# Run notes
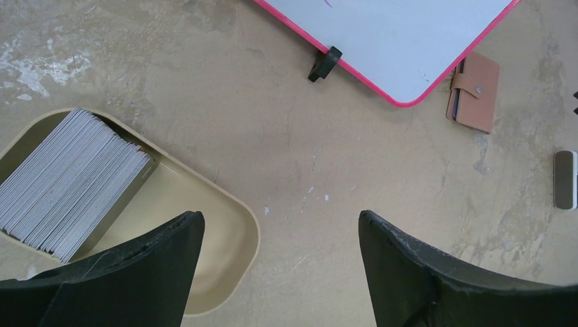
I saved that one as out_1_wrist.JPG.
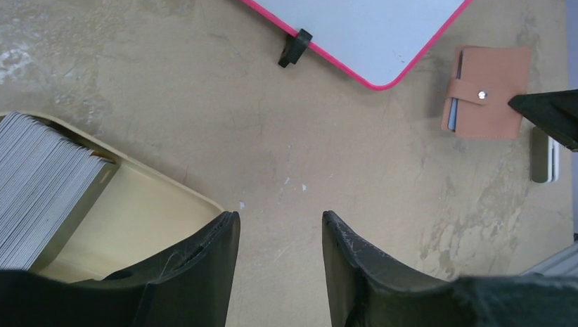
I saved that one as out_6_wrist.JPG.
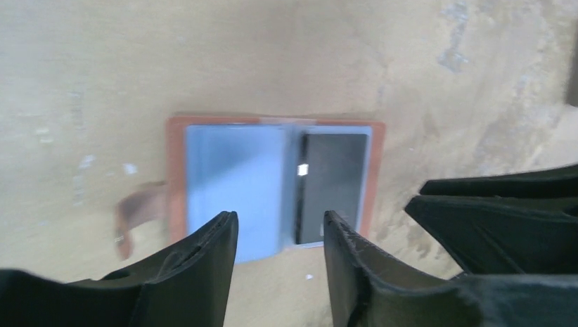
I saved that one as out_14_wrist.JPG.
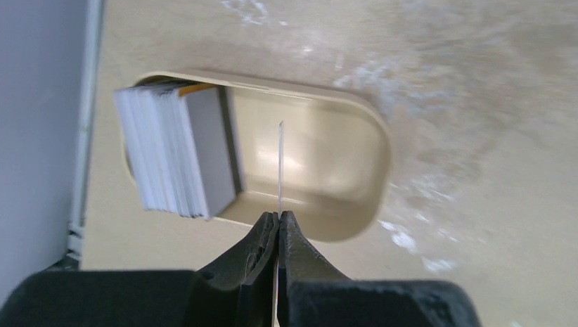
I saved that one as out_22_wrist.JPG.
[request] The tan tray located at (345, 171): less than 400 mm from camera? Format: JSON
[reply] {"value": true}
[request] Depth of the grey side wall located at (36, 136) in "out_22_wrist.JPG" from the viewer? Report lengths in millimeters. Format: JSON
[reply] {"value_mm": 289}
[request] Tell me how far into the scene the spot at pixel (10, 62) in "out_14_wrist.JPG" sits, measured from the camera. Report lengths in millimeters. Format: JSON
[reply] {"value_mm": 147}
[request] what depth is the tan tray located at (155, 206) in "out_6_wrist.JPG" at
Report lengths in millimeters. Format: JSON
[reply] {"value_mm": 264}
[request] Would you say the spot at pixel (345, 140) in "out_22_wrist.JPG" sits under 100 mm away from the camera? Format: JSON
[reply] {"value": false}
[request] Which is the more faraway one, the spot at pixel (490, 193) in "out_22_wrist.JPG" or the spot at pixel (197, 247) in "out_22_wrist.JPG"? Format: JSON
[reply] {"value": "spot at pixel (197, 247) in \"out_22_wrist.JPG\""}
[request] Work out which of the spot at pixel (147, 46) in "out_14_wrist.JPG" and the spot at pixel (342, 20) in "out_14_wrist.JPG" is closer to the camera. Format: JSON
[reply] {"value": "spot at pixel (147, 46) in \"out_14_wrist.JPG\""}
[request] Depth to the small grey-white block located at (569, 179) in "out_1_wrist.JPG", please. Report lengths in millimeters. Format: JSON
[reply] {"value_mm": 500}
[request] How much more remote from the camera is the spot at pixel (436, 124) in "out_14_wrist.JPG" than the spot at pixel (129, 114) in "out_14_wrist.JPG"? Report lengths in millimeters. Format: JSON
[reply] {"value_mm": 101}
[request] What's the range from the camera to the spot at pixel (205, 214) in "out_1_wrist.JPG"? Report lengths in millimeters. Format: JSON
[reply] {"value_mm": 285}
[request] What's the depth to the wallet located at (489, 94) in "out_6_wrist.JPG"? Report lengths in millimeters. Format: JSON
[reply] {"value_mm": 345}
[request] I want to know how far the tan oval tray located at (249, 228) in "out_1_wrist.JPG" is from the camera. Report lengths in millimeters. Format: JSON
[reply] {"value_mm": 286}
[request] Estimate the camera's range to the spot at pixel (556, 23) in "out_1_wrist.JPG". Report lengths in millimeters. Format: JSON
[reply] {"value_mm": 536}
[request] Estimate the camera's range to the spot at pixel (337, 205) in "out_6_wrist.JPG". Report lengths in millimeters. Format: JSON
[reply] {"value_mm": 348}
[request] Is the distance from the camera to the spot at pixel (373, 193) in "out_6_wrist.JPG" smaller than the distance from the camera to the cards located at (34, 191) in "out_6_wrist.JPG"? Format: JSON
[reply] {"value": false}
